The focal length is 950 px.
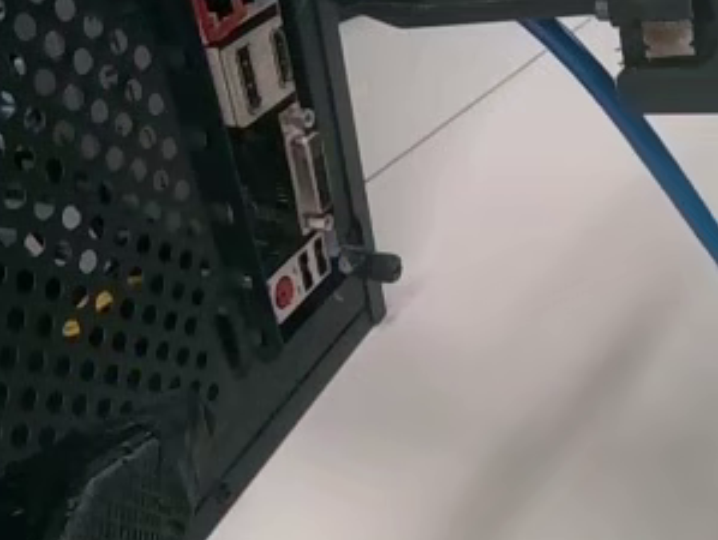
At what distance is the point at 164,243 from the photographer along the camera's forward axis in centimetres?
22.7

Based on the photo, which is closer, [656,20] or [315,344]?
[656,20]

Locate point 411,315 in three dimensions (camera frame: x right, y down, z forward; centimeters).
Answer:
(1.8, 1.6, 32.3)

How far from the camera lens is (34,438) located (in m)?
0.197

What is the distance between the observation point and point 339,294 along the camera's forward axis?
300mm

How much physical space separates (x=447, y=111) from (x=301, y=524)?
24.6 cm

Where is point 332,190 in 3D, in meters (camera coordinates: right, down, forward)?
(-0.007, -0.023, 0.288)

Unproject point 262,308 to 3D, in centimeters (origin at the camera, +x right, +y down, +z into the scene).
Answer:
(-2.6, 1.1, 26.3)

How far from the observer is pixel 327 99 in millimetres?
280

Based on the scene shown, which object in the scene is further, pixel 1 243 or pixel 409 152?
pixel 409 152

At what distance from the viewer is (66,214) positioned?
0.199m

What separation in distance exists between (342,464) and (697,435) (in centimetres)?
10.0

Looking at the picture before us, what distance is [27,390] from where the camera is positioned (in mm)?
196

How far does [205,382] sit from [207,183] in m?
0.050

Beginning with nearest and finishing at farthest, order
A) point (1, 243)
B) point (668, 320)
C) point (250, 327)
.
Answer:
point (1, 243) < point (250, 327) < point (668, 320)

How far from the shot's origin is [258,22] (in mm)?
247

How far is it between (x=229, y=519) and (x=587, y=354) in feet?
0.387

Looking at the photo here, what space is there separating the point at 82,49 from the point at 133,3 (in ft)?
0.058

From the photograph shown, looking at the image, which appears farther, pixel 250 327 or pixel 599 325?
pixel 599 325

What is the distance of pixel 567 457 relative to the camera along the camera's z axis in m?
0.252

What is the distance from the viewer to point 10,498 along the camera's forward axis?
0.251 ft

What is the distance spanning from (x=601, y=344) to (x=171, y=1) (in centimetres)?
16.1

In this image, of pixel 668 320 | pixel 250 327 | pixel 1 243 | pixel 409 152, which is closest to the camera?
pixel 1 243
